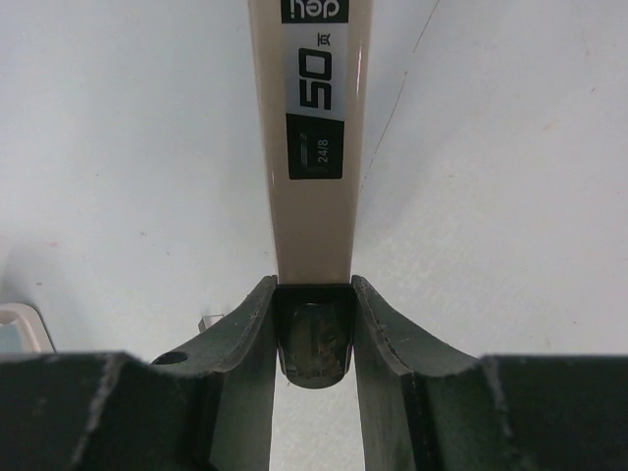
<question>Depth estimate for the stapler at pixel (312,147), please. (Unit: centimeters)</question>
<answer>8.9 cm</answer>
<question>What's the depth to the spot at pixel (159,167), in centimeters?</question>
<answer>18.9 cm</answer>
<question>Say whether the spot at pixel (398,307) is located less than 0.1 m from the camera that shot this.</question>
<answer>No</answer>
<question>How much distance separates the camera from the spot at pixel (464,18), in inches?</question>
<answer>6.4 in</answer>
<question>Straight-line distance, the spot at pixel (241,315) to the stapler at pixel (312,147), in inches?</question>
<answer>1.8 in</answer>
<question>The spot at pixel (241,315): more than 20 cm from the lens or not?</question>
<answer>No</answer>
